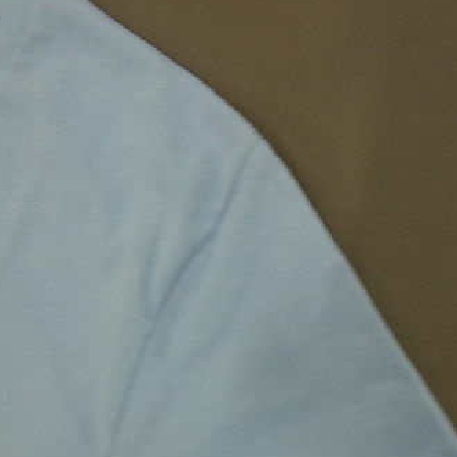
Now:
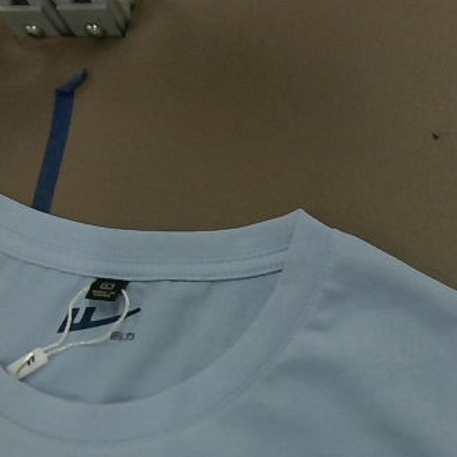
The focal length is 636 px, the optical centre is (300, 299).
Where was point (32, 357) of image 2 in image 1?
out of view
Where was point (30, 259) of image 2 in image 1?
out of view
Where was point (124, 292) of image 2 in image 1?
out of view
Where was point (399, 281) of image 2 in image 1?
[93, 26]
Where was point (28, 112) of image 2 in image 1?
out of view
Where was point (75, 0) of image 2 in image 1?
out of view
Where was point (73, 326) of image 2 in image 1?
out of view
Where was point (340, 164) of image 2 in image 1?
out of view
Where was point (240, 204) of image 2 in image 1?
out of view
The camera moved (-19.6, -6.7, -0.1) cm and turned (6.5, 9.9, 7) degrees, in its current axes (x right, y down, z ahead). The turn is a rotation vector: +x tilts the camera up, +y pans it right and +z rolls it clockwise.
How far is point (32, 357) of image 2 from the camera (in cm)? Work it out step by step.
Match in image 1: out of view, so can't triangulate
Estimated depth ≈ 28.9 cm
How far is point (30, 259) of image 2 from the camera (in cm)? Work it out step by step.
Match in image 1: out of view, so can't triangulate
Estimated depth ≈ 30.2 cm
